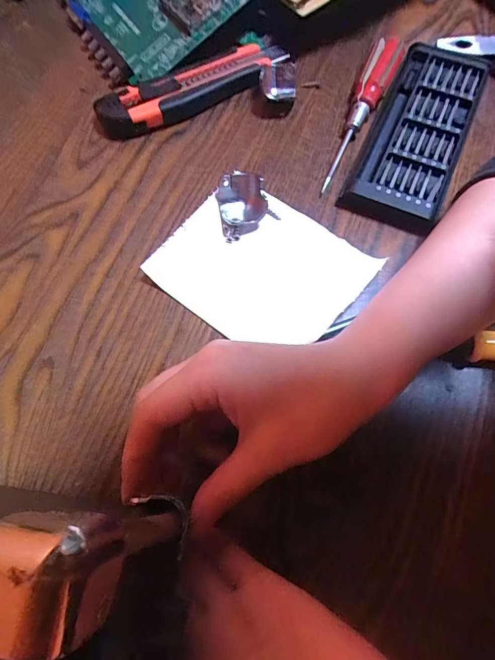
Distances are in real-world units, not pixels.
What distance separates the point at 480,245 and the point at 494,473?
0.129 m

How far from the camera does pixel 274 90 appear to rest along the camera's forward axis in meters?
0.320

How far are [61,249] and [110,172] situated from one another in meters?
0.073

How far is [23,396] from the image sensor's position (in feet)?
0.798

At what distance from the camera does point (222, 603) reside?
176 millimetres

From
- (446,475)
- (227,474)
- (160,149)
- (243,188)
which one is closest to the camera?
(227,474)

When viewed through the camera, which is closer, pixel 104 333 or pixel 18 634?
pixel 18 634

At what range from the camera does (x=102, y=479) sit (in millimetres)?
228

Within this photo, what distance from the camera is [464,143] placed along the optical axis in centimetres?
29.4

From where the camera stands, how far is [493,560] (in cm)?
20.9

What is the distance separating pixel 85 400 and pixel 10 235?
0.455 ft

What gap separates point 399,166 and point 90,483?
0.293m

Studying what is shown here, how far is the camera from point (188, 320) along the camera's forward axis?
260mm

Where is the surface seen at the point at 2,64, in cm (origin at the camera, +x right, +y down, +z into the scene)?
(-22.2, -24.1, 35.7)

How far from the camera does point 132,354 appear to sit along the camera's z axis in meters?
0.253

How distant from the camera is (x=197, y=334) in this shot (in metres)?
0.258

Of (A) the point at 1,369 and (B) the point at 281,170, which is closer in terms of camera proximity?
(A) the point at 1,369

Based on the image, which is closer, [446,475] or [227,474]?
[227,474]

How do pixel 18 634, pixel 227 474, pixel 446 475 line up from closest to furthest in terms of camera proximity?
1. pixel 18 634
2. pixel 227 474
3. pixel 446 475

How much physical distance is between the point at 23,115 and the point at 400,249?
12.68 inches

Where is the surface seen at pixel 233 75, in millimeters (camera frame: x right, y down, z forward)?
(-12, -207, 319)

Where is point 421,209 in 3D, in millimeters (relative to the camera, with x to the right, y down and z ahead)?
(119, -83, 269)

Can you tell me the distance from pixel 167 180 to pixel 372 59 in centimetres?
18.7
